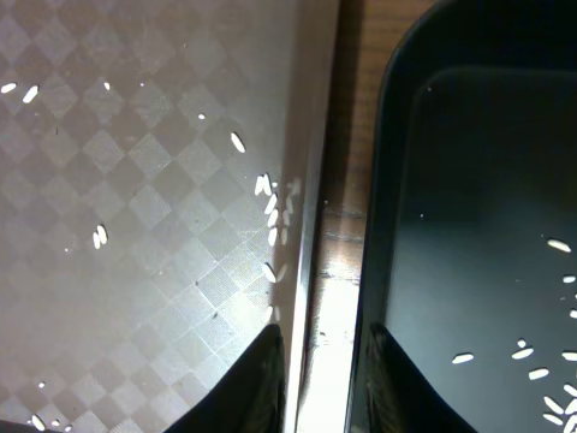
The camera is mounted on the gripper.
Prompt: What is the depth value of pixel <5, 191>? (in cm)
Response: 15.3 cm

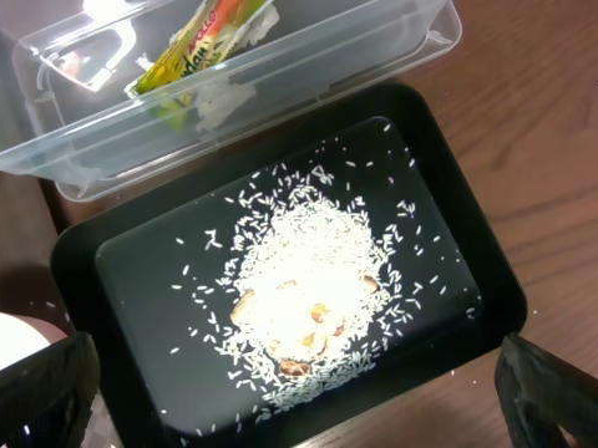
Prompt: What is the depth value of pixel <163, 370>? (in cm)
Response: 28.8 cm

